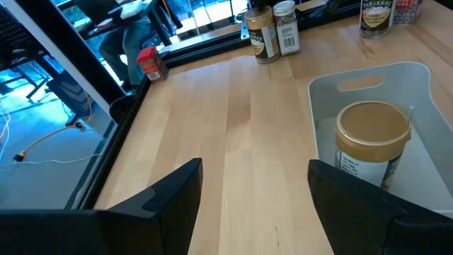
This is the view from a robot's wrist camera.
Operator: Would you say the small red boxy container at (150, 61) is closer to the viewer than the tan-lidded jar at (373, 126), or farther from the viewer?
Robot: farther
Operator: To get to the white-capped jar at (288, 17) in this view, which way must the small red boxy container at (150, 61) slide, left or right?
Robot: right
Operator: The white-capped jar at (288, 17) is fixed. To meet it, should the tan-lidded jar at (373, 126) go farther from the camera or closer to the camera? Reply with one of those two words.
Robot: farther
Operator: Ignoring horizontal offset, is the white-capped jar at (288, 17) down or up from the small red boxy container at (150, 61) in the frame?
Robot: up
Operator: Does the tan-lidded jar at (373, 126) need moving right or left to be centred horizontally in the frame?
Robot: left
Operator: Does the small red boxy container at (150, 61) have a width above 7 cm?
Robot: No
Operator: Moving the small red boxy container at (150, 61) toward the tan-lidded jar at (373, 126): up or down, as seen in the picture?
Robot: down
